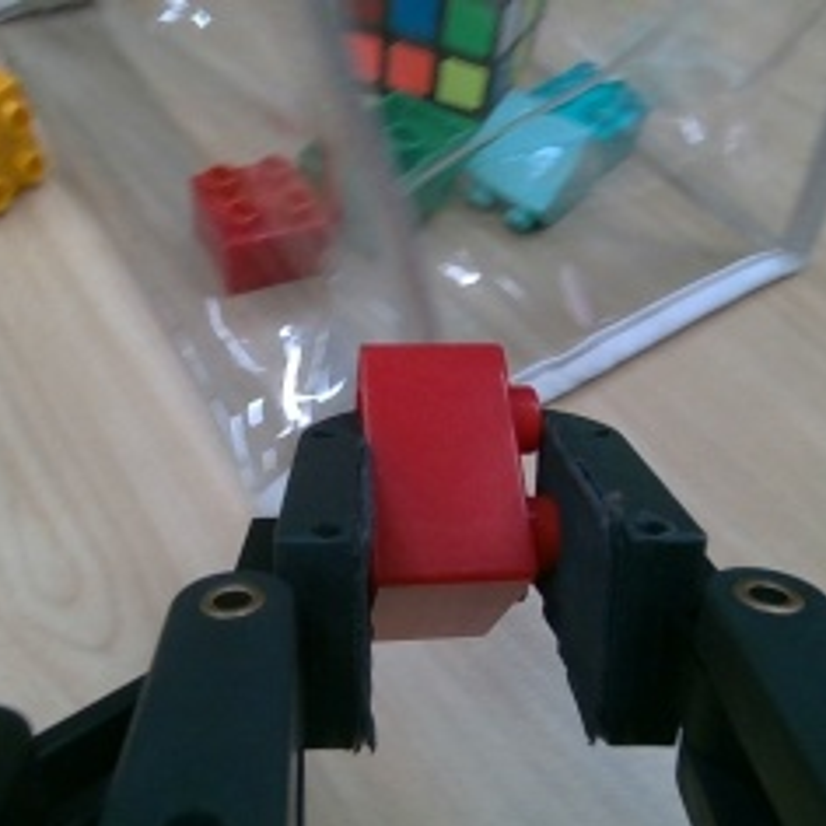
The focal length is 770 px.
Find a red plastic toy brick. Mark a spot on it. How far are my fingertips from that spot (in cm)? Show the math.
Where the fingertips would meet: at (451, 465), depth ≈ 11.2 cm
Red plastic toy brick: at (260, 211), depth ≈ 21.4 cm
Forward = object depth - fingertip depth = 21.4 - 11.2 = 10.2 cm
Right of the fingertips ≈ -4.5 cm
Down from the fingertips ≈ -6.5 cm
Distance = sqrt(forward^2 + right^2 + down^2) = sqrt(10.2^2 + (-4.5)^2 + (-6.5)^2) = 12.9 cm
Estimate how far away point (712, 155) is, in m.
0.291
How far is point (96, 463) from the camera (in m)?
0.185
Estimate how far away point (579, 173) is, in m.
0.249
